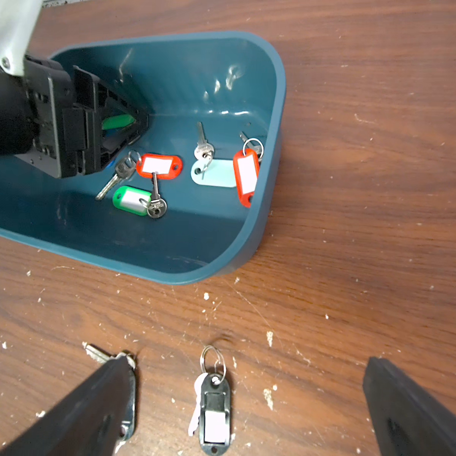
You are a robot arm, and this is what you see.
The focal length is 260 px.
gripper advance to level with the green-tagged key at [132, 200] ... 16.6 cm
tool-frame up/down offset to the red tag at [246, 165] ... up: 3.6 cm
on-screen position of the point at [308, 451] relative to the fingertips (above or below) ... below
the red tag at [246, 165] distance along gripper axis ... 15.1 cm
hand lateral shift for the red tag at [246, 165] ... right: 0.9 cm
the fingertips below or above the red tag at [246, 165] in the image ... below
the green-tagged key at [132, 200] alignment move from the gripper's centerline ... left: 9.9 cm, up: 0.1 cm
